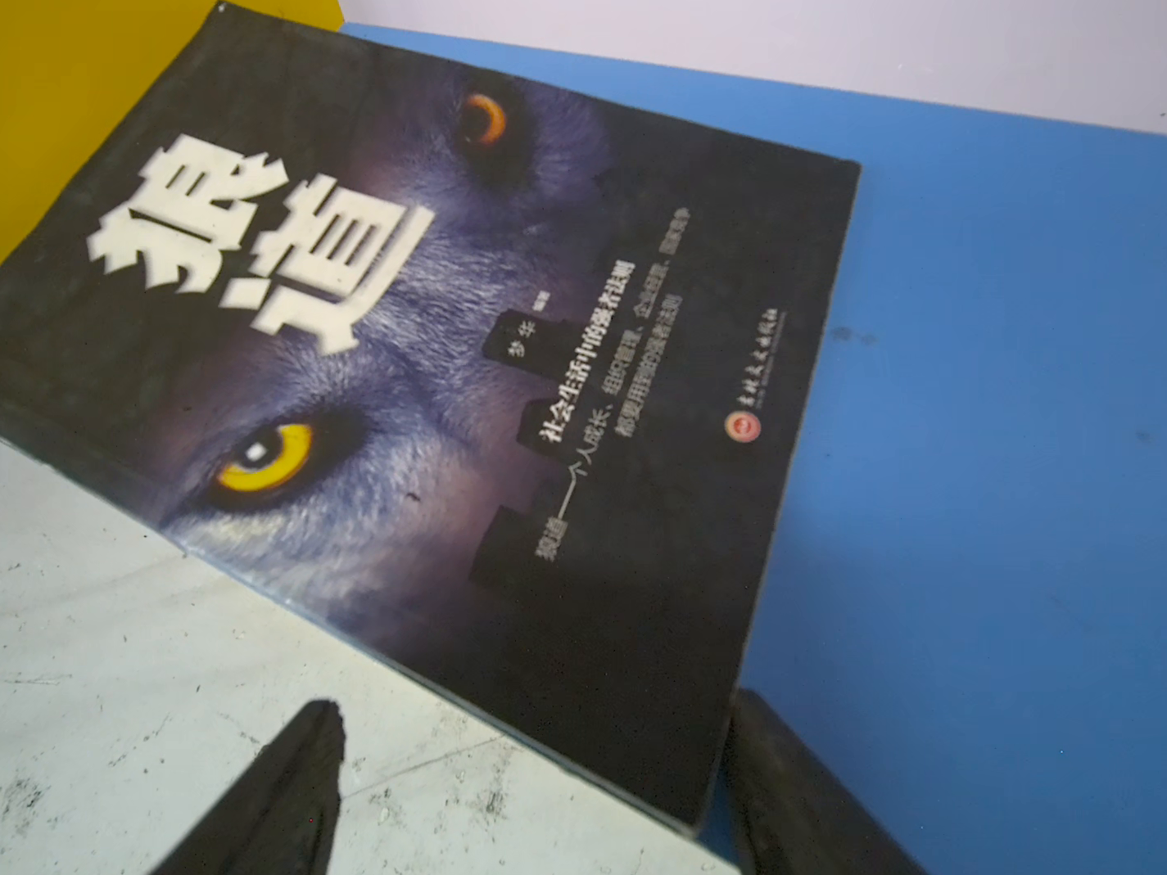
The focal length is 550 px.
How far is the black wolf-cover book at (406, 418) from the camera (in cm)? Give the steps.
Actual size ≈ 14.7 cm
Endpoints: (297, 612), (590, 97)
Apparent size = √((590 − 297)² + (612 − 97)²) = 593 px
Depth = focal length × actual size / apparent size = 550 × 14.7 / 593 = 13.6 cm
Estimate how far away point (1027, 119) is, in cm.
16.3
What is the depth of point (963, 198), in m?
0.15
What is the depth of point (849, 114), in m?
0.17
